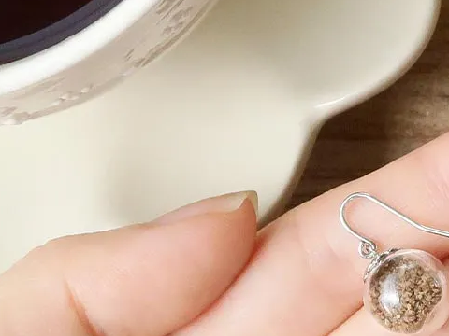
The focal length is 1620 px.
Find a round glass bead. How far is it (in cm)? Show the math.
Location: (409, 292)
Edge pixels: (369, 268), (447, 316)
Size in the image = sqrt((447 - 369)^2 + (316 - 268)^2) = 92 px
Physical size ≈ 1.4 cm
Depth = focal length * physical size / size in the image = 1620 * 1.4 / 92 = 24.7 cm
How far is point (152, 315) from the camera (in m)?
0.24
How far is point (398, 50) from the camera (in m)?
0.26
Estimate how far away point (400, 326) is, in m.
0.25
